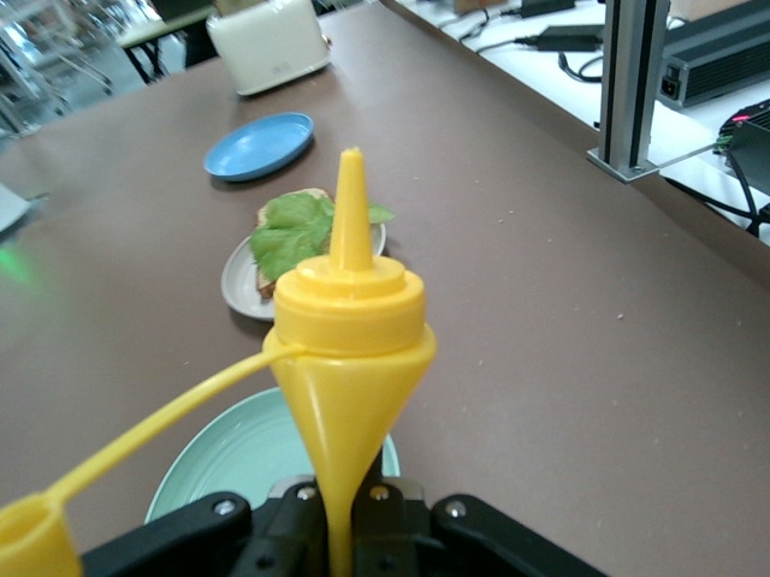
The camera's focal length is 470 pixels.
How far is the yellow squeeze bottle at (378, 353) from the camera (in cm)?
11.7
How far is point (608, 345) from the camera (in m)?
0.380
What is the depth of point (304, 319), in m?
0.109
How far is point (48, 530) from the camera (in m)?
0.071
